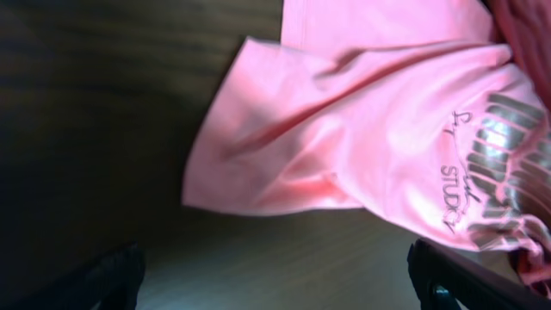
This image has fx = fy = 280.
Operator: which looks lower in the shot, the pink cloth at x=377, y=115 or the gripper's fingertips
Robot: the gripper's fingertips
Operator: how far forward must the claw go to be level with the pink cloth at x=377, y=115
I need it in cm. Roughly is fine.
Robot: 12
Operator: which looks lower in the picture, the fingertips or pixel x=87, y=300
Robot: pixel x=87, y=300
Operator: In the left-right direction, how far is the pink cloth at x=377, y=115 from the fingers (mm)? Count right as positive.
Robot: +71
